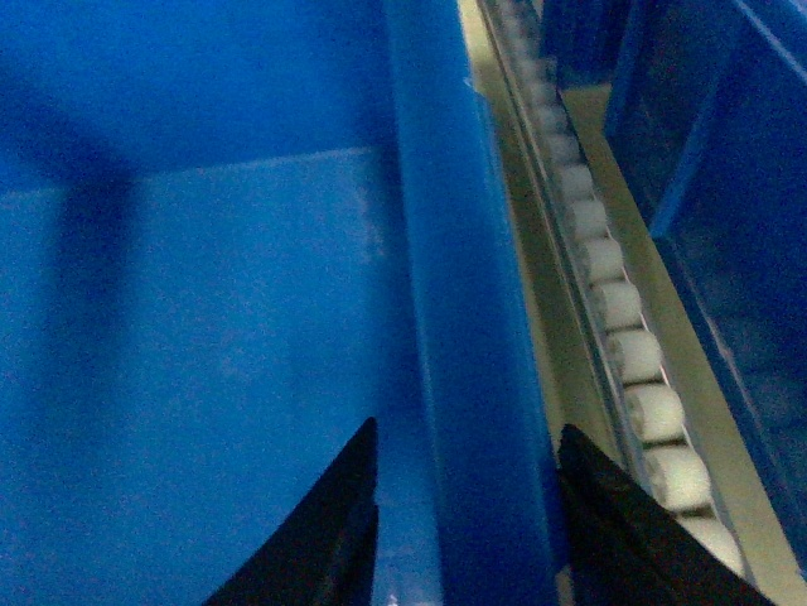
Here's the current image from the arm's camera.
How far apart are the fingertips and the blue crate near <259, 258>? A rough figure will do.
Around 19 cm, I'd say.

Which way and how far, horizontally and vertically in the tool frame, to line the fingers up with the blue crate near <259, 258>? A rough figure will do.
Move the gripper 9 cm left and 4 cm down.

